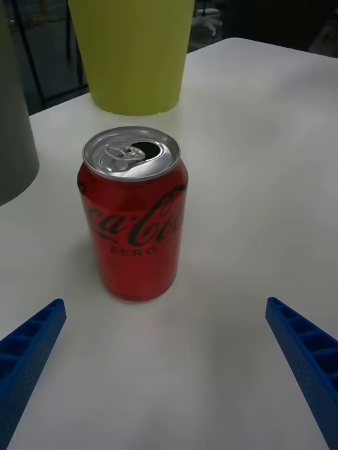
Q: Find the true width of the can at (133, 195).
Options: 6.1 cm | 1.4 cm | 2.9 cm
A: 6.1 cm
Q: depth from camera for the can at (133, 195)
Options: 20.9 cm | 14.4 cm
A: 14.4 cm
